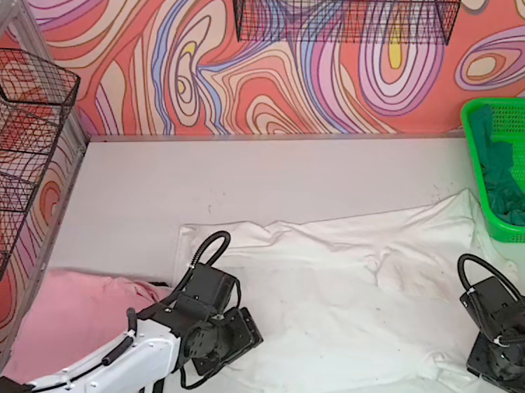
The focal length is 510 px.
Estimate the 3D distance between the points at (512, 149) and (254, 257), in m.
0.67
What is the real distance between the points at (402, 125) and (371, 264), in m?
0.41
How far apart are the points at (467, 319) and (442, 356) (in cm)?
9.9
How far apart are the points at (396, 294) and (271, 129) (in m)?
0.53
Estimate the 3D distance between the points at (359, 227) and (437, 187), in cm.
21.6
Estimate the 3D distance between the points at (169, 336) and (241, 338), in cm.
20.6
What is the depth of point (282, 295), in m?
0.96
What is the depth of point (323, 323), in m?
0.93
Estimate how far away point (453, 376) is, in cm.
87.2
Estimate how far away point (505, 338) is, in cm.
64.5
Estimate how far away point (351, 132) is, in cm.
128.1
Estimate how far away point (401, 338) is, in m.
0.91
